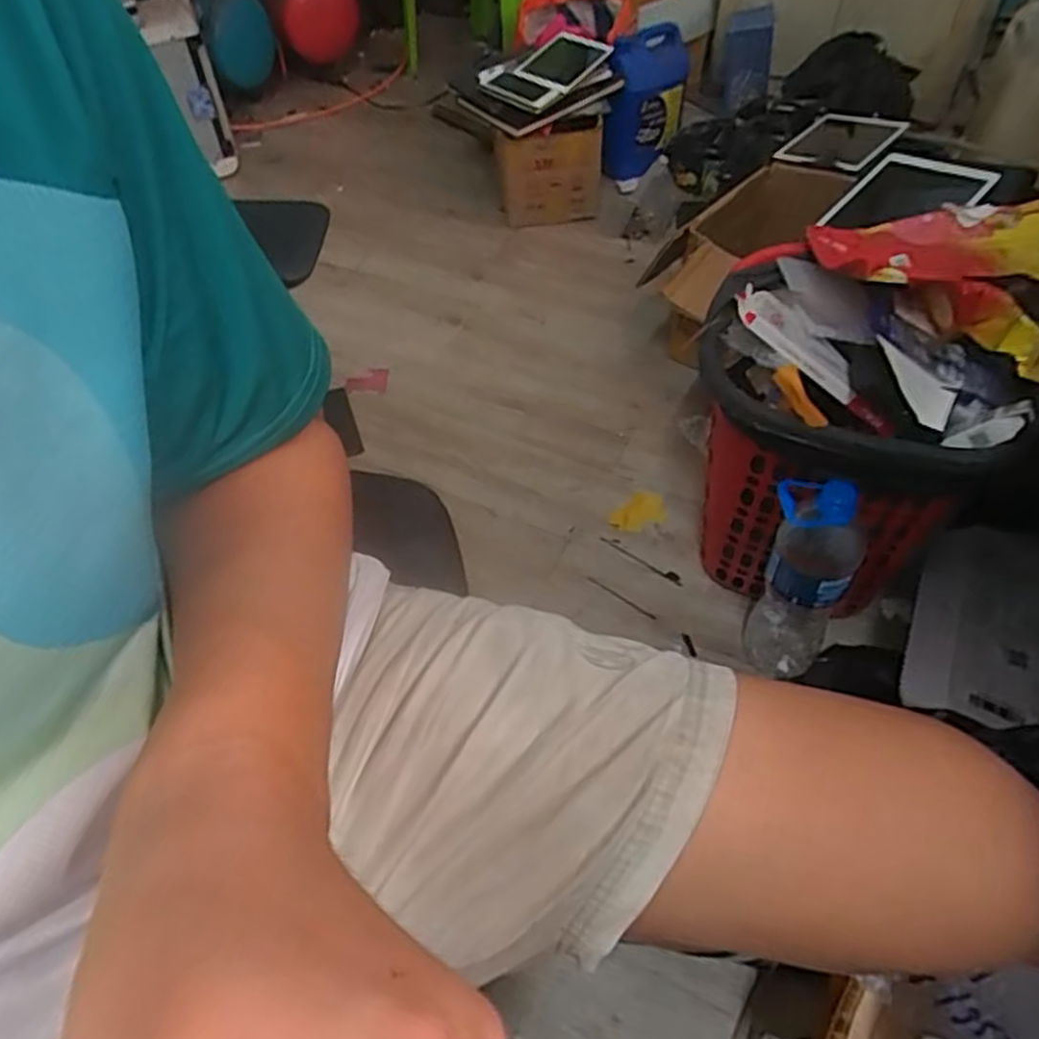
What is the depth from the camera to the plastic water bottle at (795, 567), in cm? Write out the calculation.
Edges: (830, 479), (782, 679)
Actual size across the view ≈ 23.1 cm
Size in the image = √((830 - 782)² + (679 - 479)²) = 206 px
Focal length ≈ 750 px
Distance from the camera = focal length × actual size / size in the image = 750 × 23.1 / 206 = 84.1 cm
